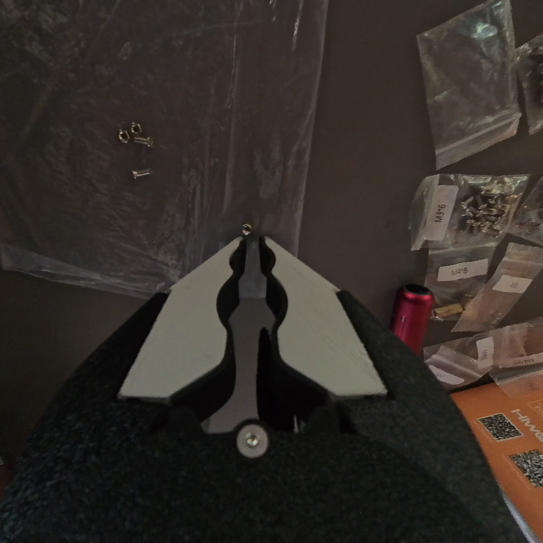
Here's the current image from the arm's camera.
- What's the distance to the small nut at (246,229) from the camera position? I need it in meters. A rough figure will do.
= 0.15
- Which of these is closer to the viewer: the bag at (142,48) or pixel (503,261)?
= bag at (142,48)
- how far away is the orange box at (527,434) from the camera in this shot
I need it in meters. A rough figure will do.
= 0.18
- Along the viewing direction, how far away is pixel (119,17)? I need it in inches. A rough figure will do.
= 4
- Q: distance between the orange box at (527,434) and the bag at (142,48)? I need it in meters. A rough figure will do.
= 0.30
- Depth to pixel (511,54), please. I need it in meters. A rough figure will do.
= 0.13
